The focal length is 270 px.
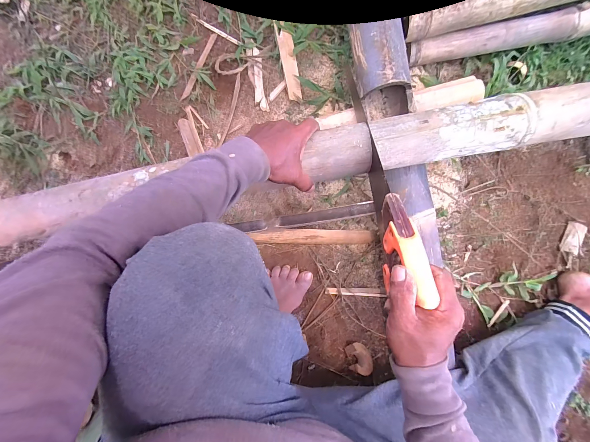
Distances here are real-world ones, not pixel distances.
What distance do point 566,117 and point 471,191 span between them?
0.774ft

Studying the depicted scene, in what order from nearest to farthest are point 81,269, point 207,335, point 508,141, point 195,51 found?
1. point 207,335
2. point 81,269
3. point 508,141
4. point 195,51

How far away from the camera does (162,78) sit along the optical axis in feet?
2.000

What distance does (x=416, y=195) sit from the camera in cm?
47.5

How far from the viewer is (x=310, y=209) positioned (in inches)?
24.00

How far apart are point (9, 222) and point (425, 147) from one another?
2.189 ft

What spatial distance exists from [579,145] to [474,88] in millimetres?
295

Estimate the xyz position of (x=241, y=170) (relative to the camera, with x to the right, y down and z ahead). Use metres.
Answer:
(-0.065, -0.061, 0.322)

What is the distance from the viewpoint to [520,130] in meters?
0.394

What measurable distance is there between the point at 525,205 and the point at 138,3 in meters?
1.017

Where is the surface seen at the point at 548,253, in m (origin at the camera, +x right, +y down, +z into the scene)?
(0.575, 0.074, 0.605)

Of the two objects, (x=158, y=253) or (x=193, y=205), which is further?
(x=193, y=205)

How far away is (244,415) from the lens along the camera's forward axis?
0.779ft

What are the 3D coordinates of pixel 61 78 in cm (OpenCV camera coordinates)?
(-53.4, -32.7, 61.1)

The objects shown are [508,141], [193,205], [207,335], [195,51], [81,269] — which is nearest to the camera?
[207,335]

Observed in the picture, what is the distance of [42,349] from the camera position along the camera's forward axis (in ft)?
0.496

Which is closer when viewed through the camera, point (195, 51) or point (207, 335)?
point (207, 335)

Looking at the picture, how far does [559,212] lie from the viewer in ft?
2.015

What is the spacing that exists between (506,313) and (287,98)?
2.288 ft

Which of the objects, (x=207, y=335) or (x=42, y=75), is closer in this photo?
(x=207, y=335)

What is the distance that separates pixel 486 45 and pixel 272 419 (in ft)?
2.676

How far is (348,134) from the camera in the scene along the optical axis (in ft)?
1.316

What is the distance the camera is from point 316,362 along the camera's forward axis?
0.580 meters
